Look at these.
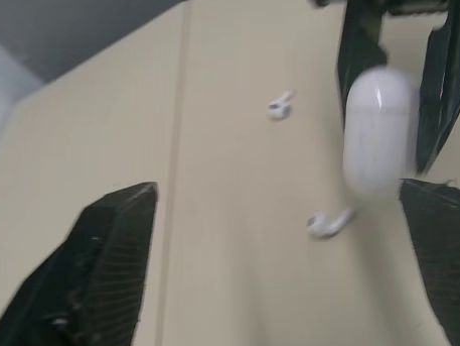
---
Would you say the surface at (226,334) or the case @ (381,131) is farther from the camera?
the surface at (226,334)
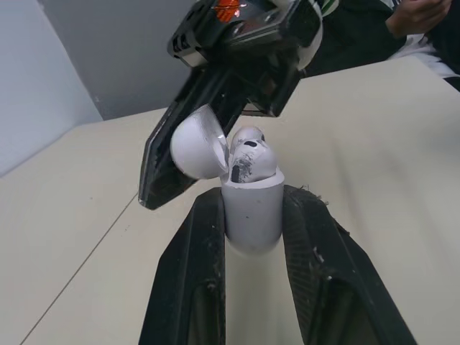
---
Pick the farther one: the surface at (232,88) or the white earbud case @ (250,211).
the surface at (232,88)
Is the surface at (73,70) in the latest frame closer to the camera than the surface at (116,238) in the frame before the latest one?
no
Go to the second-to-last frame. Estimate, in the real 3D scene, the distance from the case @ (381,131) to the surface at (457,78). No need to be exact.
approx. 0.03 meters
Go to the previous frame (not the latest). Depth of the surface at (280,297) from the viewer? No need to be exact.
approx. 0.24 meters
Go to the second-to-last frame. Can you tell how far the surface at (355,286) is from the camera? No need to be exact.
approx. 0.21 meters
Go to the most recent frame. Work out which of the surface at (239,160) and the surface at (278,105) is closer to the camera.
the surface at (239,160)
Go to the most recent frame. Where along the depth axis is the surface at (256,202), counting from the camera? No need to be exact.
approx. 0.08 meters
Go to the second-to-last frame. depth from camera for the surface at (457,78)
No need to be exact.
approx. 0.12 meters
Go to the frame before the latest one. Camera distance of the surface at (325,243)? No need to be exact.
approx. 0.24 meters
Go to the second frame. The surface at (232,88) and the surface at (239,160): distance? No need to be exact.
approx. 0.06 meters
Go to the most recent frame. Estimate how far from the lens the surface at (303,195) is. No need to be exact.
approx. 0.08 meters
